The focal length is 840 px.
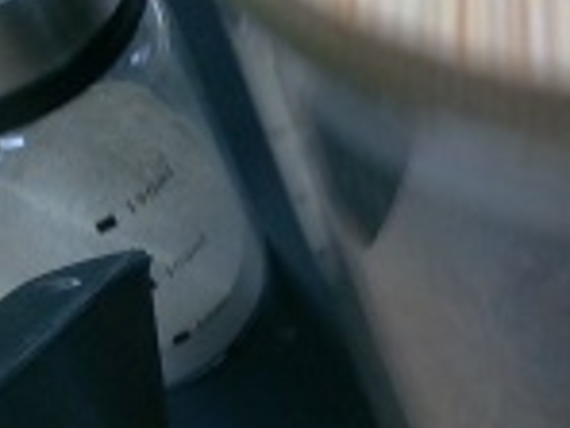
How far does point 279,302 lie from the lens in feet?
0.692

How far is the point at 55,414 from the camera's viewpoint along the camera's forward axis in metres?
0.075

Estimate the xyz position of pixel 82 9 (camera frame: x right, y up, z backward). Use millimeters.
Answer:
(-28, 30, -132)

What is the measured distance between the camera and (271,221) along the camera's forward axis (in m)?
0.227

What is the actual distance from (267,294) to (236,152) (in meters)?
0.052

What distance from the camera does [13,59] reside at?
0.129 meters

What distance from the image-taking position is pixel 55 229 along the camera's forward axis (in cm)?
15.3

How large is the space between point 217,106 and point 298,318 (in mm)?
79

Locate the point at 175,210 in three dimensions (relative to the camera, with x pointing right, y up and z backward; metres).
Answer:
(-0.019, 0.001, -0.165)

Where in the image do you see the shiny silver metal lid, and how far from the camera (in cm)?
(1,52), 12.8 cm

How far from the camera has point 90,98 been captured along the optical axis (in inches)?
5.49

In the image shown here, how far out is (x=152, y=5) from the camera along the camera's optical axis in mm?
151

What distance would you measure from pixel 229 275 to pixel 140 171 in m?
0.042

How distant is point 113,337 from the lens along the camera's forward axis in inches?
3.25

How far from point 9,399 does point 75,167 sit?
79 mm
